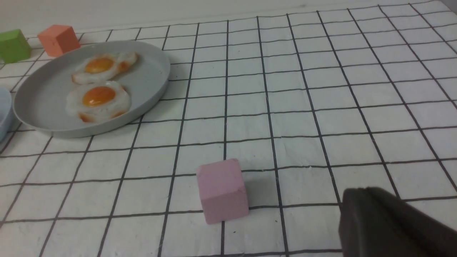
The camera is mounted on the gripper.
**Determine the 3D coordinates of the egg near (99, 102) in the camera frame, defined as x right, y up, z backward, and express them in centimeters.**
[-16.1, 3.8, -38.4]

